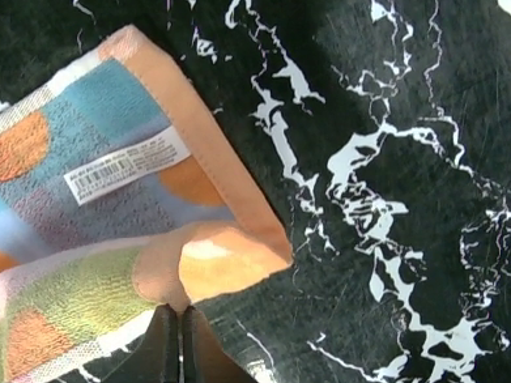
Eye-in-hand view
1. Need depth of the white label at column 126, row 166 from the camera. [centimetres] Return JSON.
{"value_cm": 22.6}
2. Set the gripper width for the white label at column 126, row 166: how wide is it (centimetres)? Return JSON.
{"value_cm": 1.5}
